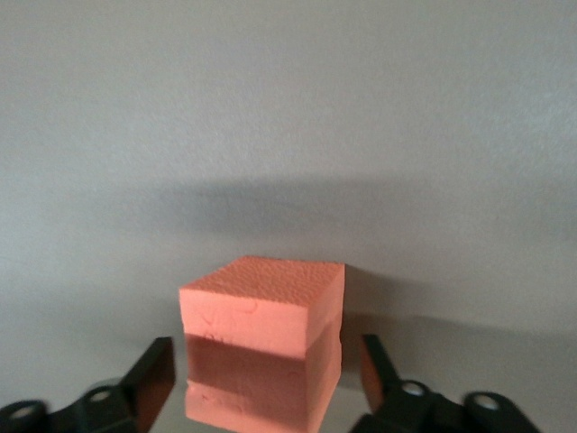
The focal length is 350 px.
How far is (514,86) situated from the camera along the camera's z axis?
14.7cm

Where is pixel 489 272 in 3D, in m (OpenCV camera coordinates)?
(0.091, 0.025, 0.160)

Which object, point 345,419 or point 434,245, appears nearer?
point 434,245

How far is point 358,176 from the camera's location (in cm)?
17.6

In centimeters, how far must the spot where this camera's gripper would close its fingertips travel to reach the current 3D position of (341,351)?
4.5

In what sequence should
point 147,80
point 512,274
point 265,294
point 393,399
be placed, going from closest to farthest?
point 393,399 → point 265,294 → point 512,274 → point 147,80

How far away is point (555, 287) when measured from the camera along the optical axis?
5.93 inches

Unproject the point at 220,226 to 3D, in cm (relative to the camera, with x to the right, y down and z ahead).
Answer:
(-4.2, 0.5, 21.0)

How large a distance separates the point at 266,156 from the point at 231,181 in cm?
2.7

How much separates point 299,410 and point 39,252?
0.248 m

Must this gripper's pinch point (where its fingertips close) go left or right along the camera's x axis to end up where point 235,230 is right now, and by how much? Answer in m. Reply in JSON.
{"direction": "left", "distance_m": 0.022}

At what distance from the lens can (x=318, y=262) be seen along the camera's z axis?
0.185m

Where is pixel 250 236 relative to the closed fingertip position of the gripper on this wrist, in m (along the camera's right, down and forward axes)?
(-0.013, -0.049, 0.039)

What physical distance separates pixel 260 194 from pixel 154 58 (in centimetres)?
10.4

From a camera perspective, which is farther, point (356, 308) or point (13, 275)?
point (13, 275)

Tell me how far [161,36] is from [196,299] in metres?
0.157

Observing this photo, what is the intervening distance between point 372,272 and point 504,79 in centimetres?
10.5

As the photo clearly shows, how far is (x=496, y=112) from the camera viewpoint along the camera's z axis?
0.151m

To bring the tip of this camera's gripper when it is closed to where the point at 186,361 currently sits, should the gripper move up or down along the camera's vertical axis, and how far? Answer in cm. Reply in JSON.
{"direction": "down", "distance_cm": 3.1}

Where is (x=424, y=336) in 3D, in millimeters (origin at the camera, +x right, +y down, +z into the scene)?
(67, 60, 174)

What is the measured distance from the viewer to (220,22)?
0.193 metres

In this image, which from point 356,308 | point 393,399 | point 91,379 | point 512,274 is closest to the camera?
point 393,399

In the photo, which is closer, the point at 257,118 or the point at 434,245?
the point at 434,245

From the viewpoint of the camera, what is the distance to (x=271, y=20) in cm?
18.3

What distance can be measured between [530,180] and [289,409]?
5.43 inches

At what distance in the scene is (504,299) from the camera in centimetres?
15.9

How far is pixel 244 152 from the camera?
0.198 metres
